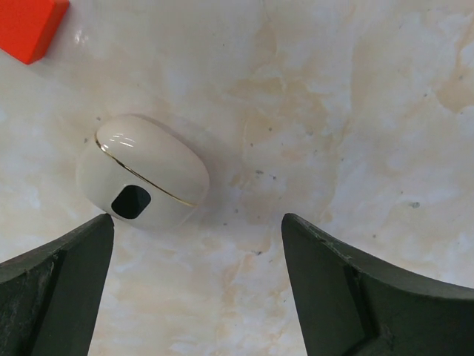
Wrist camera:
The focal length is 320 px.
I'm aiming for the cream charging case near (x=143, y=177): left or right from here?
left
